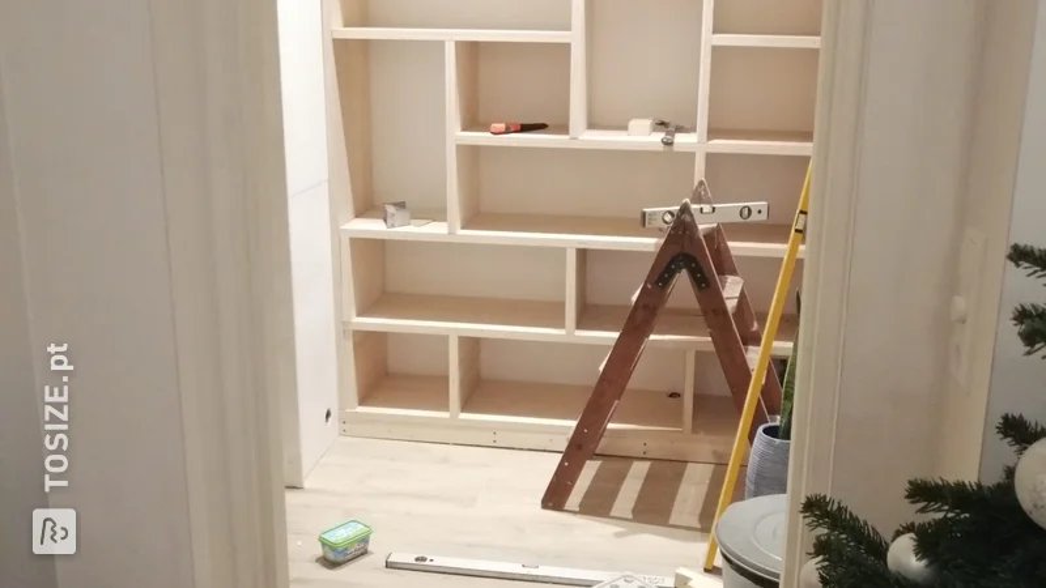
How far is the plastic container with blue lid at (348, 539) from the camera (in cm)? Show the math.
Opposite edges: (322, 552), (372, 531)
True span ≈ 14.9 cm
Span in pixels = √((372 − 322)² + (552 − 531)²) = 54 px
Focal length ≈ 990 px
Depth = focal length × true span / span in pixels = 990 × 14.9 / 54 = 273.2 cm
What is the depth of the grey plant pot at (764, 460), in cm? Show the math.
Opposite edges: (770, 422), (765, 495)
True span ≈ 19.3 cm
Span in pixels = √((770 − 765)² + (495 − 422)²) = 73 px
Depth = focal length × true span / span in pixels = 990 × 19.3 / 73 = 261.7 cm
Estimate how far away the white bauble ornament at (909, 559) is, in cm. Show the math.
Opposite edges: (899, 535), (925, 584)
True span ≈ 5.3 cm
Span in pixels = √((925 − 899)² + (584 − 535)²) = 55 px
Depth = focal length × true span / span in pixels = 990 × 5.3 / 55 = 95.4 cm
